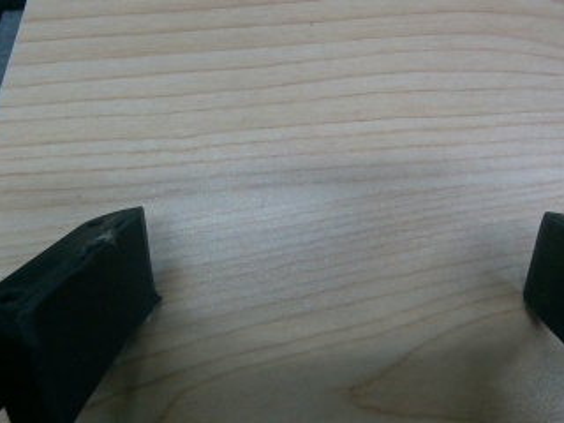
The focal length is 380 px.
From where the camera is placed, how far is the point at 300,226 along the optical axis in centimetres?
10.6

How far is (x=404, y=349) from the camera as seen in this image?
0.091 metres

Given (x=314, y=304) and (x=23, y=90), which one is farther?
(x=23, y=90)

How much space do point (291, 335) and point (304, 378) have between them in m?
0.010

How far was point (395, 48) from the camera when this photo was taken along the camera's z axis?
0.431 ft

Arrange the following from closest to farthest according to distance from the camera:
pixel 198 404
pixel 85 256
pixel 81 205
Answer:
pixel 85 256 < pixel 198 404 < pixel 81 205

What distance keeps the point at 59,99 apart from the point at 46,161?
24 mm

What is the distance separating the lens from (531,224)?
10.2cm

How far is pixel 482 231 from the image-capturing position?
10.2 centimetres

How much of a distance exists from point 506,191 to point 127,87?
0.407 feet

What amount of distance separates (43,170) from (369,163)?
9.8cm

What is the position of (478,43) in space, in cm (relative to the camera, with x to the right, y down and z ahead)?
(6.9, -5.9, 13.1)

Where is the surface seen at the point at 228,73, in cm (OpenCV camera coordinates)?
(-1.8, -4.7, 13.1)

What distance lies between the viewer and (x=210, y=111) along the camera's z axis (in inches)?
4.89

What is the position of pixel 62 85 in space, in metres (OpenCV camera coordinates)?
(-0.074, -0.043, 0.133)

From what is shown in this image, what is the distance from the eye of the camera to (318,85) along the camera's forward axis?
12.6 centimetres

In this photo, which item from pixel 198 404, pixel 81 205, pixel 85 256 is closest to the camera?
pixel 85 256

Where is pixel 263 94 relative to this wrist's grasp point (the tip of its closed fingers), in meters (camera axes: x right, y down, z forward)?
(-0.022, -0.046, 0.013)

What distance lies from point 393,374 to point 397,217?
4.1 cm

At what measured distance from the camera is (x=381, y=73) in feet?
0.417

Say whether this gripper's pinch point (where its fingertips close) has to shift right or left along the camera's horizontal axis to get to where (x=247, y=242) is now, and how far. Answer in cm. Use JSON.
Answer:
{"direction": "left", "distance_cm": 2.5}

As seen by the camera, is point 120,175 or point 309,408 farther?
point 120,175

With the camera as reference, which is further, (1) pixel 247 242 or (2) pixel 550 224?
(1) pixel 247 242

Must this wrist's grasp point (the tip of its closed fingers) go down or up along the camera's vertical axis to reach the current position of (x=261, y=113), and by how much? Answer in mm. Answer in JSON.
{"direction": "up", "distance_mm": 39}

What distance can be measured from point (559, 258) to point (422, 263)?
0.115 ft

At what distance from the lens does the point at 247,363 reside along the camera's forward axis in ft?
0.302

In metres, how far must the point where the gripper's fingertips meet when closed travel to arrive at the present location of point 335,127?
0.034
